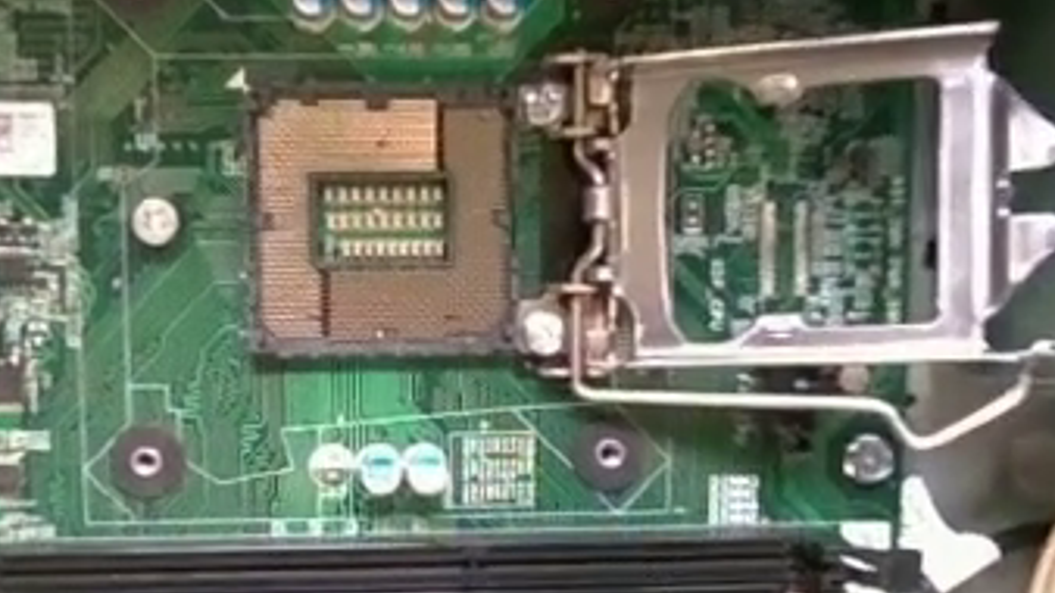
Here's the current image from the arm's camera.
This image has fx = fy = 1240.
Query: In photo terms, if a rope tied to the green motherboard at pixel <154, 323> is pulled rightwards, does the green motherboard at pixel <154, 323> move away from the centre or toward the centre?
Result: toward the centre
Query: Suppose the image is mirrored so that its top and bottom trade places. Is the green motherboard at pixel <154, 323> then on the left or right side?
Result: left
